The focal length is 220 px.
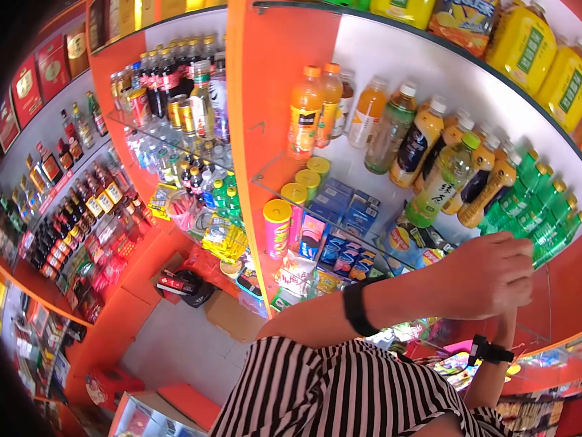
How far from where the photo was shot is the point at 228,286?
1.62 meters

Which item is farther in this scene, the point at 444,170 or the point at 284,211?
the point at 284,211

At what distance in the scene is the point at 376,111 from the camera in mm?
451

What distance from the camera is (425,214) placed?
14.48 inches

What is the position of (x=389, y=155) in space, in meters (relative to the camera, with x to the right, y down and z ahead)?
(0.209, -0.138, 0.438)

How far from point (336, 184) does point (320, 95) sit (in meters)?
0.35

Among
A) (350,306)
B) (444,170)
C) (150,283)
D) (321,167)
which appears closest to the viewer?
(350,306)

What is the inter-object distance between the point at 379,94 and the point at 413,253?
1.487ft

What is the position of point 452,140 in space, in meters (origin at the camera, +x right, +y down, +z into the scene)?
(0.293, -0.150, 0.316)

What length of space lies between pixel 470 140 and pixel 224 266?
51.10 inches

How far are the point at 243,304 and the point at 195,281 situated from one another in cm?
40.9

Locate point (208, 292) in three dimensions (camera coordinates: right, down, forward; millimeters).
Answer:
(-713, 611, 1723)

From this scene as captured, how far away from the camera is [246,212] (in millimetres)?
522

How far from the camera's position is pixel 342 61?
1.428 ft

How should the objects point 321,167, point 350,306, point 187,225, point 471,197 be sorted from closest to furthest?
1. point 350,306
2. point 471,197
3. point 321,167
4. point 187,225

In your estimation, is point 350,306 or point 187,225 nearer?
point 350,306

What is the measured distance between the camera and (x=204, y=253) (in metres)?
1.64

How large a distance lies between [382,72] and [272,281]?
3.088 ft

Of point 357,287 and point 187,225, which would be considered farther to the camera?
point 187,225

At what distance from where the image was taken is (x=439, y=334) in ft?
2.36

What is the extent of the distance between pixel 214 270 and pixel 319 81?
1460mm

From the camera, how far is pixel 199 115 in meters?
0.46

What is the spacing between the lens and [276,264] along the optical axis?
0.99 m
